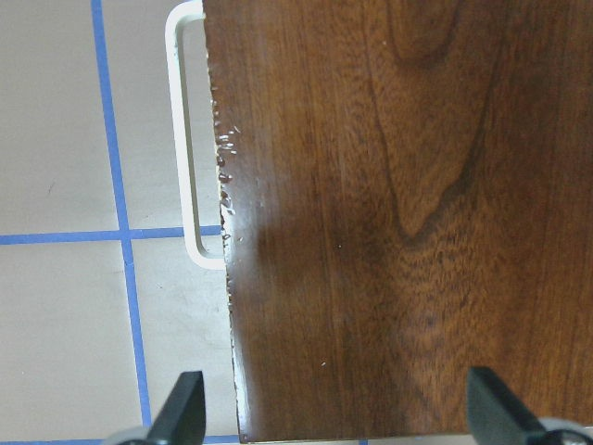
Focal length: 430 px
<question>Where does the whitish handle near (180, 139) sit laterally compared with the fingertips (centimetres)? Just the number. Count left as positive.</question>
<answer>8.8</answer>
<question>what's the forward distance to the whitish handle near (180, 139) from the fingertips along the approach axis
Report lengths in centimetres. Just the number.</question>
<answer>12.0</answer>
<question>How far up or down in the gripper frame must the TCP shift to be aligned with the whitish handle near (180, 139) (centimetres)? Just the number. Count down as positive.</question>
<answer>-9.8</answer>
